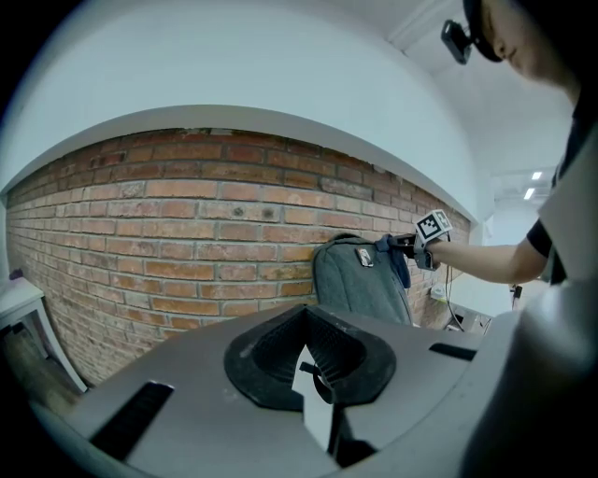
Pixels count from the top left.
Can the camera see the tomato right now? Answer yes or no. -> no
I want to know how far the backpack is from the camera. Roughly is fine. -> 0.33 meters
